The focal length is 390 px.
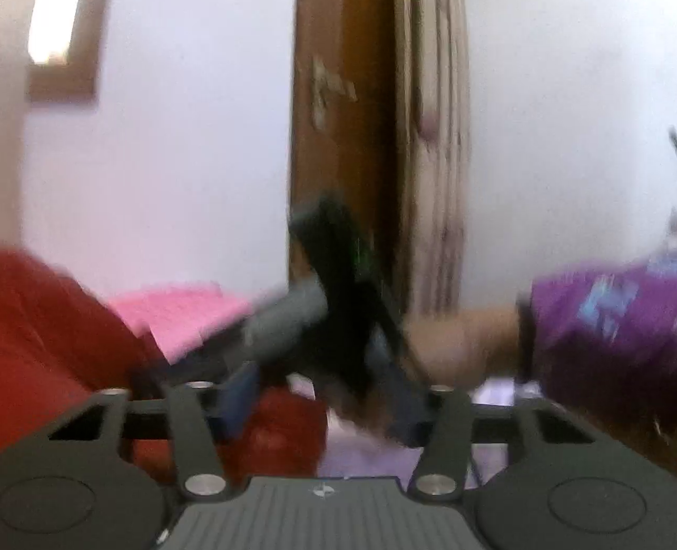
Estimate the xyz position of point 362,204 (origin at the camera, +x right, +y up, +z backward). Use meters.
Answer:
(0.076, 0.218, -1.206)

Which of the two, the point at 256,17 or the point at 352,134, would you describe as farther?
the point at 352,134

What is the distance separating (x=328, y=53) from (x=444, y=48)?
480 mm

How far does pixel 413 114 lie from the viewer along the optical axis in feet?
3.768

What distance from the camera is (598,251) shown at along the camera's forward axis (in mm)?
1243

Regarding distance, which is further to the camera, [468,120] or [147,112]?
[468,120]

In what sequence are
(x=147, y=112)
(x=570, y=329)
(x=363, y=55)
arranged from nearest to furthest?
(x=570, y=329) < (x=147, y=112) < (x=363, y=55)

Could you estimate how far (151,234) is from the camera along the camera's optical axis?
25.05 inches

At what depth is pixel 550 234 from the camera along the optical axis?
132.5 cm

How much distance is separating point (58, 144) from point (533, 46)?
60.89 inches

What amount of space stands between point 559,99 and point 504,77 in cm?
22.9

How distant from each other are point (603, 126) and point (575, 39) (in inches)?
14.19

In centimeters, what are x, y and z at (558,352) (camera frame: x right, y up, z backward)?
(15.0, -5.2, -23.3)

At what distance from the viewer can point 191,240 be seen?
2.346 ft

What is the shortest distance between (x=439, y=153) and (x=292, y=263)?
62.5cm

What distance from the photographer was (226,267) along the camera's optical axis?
0.800 meters

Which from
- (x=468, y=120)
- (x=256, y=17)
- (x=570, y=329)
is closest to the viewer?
(x=570, y=329)

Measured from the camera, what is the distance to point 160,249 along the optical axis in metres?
0.657

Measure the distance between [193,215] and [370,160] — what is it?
67.0 centimetres

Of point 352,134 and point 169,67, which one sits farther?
point 352,134

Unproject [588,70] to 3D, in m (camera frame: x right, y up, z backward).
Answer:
(0.948, 0.768, -1.106)

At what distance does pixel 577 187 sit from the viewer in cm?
123.3

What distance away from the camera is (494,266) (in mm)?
1456
